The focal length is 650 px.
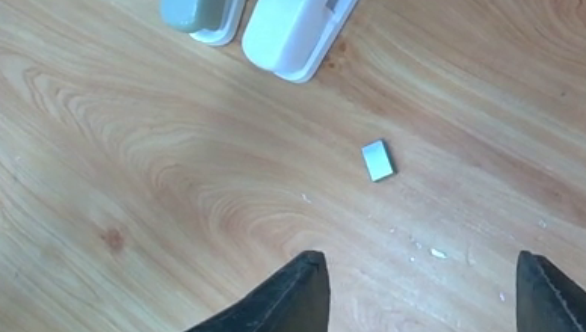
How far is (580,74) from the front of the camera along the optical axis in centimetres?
29.8

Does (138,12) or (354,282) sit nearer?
(354,282)

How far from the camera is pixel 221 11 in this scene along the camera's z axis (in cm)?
37.4

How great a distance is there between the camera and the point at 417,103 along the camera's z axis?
33.5 cm

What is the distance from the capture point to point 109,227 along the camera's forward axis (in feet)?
1.35

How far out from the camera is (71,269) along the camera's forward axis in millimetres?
420

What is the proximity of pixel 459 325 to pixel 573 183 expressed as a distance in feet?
0.29

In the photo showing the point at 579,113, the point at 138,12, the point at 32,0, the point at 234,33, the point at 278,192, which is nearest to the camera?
the point at 579,113

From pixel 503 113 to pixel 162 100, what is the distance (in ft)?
0.67

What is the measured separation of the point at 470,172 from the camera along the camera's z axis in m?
0.32

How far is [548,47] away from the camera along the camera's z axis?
307mm

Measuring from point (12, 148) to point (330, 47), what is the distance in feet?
0.74

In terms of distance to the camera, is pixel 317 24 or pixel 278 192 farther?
pixel 278 192

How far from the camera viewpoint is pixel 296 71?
351 millimetres

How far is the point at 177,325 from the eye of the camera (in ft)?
1.25

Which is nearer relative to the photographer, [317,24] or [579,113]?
[579,113]

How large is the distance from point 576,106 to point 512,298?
0.322ft

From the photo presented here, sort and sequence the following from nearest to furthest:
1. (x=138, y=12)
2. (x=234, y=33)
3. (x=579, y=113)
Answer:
1. (x=579, y=113)
2. (x=234, y=33)
3. (x=138, y=12)

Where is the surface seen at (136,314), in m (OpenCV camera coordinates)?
(-0.087, 0.086, 0.393)

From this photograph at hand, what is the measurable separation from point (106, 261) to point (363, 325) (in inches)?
6.54

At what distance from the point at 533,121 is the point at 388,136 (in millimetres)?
76

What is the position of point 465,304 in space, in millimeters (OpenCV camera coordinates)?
(84, 68, 306)

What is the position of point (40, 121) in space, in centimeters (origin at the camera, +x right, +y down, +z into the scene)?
(-15.7, -2.8, 45.0)
